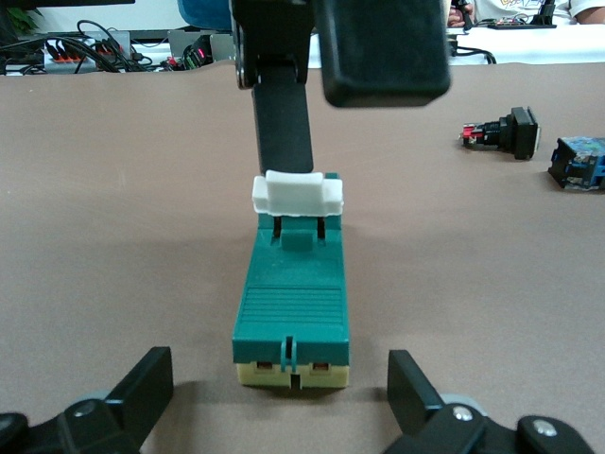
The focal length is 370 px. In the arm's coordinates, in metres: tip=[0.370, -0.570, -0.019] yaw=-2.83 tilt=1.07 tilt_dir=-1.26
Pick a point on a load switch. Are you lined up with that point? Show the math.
Load switch: pixel (294, 301)
Where the gripper would land, going straight down: (282, 369)
Error right in the image ≈ 0.006 m
Error up in the image ≈ 0.003 m
Image right, in the arm's axes = (cos(yaw), sin(yaw)) = (cos(-2.83), sin(-2.83)) = (-0.952, -0.307)
Image up, in the arm's axes = (-sin(yaw), cos(yaw)) = (0.307, -0.952)
Move = error right × image right + error up × image up = 0.006 × (-0.952, -0.307) + 0.003 × (0.307, -0.952) = (-0.005, -0.005) m
Target = tip + move = (0.370, -0.570) + (-0.005, -0.005) = (0.365, -0.575) m
Length of the move = √((-0.005)² + (-0.005)²) = 0.007 m
Lined up (within 0.02 m)? 0.007 < 0.02, so yes
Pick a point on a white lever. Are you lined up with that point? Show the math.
White lever: pixel (298, 196)
Where the gripper would land, going straight down: (282, 369)
Error right in the image ≈ 0.009 m
Error up in the image ≈ 0.051 m
Image right, in the arm's axes = (cos(yaw), sin(yaw)) = (cos(-2.83), sin(-2.83)) = (-0.952, -0.307)
Image up, in the arm's axes = (-sin(yaw), cos(yaw)) = (0.307, -0.952)
Move = error right × image right + error up × image up = 0.009 × (-0.952, -0.307) + 0.051 × (0.307, -0.952) = (0.007, -0.051) m
Target = tip + move = (0.370, -0.570) + (0.007, -0.051) = (0.377, -0.621) m
Length of the move = √(0.007² + (-0.051)²) = 0.051 m
Lined up (within 0.02 m)? 0.051 ≥ 0.02, so no
